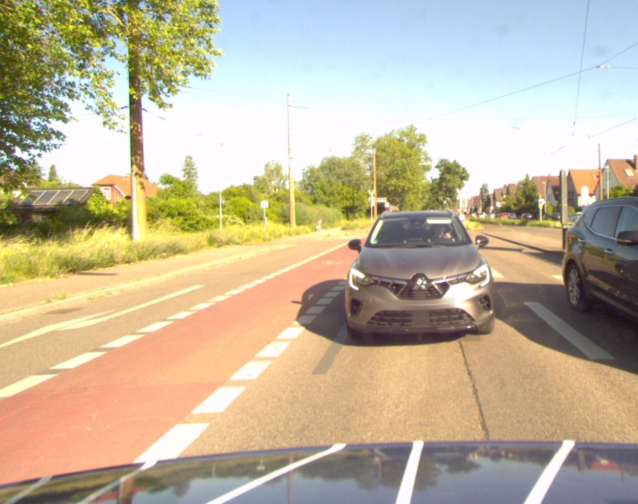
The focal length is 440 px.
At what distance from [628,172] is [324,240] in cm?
5772

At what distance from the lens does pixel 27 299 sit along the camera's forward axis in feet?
34.9

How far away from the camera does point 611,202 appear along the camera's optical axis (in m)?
53.3

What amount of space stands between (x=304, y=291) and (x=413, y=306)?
5.67m

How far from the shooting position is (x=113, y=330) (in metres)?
7.98

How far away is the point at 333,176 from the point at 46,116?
51657mm

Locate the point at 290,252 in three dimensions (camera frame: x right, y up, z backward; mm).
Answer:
(-1076, 17, -20860)

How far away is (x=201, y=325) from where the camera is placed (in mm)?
7721

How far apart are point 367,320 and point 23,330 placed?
6.24 meters

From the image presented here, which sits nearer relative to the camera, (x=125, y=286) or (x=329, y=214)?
(x=125, y=286)

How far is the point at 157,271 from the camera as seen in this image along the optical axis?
14364mm

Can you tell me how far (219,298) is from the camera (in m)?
10.1

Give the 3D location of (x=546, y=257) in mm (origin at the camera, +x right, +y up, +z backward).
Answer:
(7775, -246, -13988)

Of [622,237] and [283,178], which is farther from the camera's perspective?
[283,178]

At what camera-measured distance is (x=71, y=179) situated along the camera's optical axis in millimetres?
76873

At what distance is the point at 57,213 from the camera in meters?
32.8

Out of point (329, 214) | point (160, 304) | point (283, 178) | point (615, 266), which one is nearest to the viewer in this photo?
point (615, 266)

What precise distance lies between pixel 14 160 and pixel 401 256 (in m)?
13.4

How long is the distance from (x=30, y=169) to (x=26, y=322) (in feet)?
25.5

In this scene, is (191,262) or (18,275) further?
(191,262)

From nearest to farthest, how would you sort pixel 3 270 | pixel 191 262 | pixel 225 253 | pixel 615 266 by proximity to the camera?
1. pixel 615 266
2. pixel 3 270
3. pixel 191 262
4. pixel 225 253

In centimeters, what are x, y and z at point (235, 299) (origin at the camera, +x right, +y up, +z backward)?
(-159, -95, -990)

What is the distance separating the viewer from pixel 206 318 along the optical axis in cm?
820
